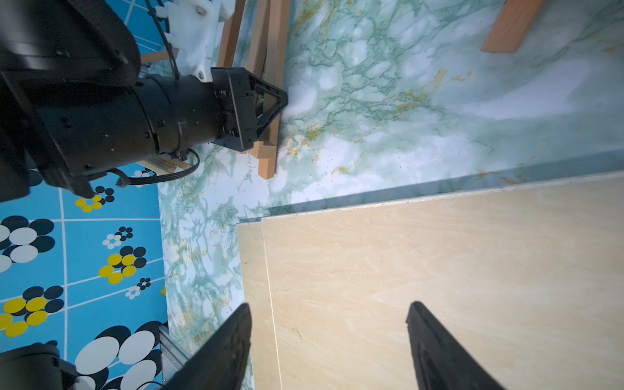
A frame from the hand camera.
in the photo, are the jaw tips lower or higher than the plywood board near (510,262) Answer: lower
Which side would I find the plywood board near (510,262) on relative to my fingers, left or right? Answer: right
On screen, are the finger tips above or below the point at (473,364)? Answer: above
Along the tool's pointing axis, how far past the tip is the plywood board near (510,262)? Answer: roughly 50 mm
